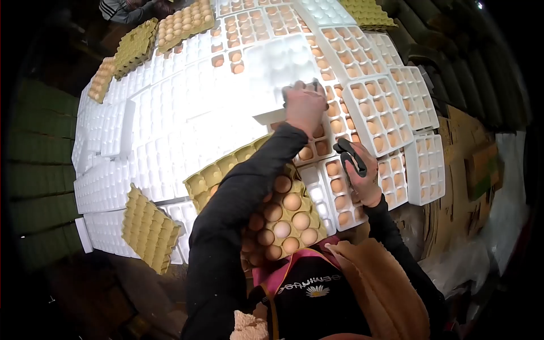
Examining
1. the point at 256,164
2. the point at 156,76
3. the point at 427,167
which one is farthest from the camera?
the point at 156,76

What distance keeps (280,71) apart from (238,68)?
26.2cm

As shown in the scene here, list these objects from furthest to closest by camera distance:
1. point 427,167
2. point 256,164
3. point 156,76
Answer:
point 156,76 → point 427,167 → point 256,164

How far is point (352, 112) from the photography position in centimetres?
49.9

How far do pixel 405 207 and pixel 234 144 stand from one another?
1.486m

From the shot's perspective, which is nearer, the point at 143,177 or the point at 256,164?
the point at 256,164

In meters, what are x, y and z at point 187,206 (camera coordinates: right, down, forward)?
(-0.305, 0.147, 0.552)

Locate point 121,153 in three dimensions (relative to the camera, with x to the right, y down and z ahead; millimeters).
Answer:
(-702, -51, 573)

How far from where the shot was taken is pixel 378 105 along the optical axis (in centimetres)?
48.2

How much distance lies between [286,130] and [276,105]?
0.103 m

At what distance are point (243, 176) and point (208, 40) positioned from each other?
65.8 cm

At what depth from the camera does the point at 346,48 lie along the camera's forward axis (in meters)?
0.459

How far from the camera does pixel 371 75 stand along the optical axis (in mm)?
445

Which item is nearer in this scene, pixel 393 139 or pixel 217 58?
pixel 393 139

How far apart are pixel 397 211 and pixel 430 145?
118.9cm

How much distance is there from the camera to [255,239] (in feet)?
1.316

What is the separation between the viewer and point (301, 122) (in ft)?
0.977

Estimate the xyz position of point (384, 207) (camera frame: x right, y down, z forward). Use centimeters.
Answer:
(24.2, 9.3, 31.5)

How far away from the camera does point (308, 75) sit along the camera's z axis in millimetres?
366

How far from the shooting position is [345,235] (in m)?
1.116

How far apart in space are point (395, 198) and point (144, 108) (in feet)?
3.541

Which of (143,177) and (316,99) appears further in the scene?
(143,177)

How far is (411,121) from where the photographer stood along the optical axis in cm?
46.7
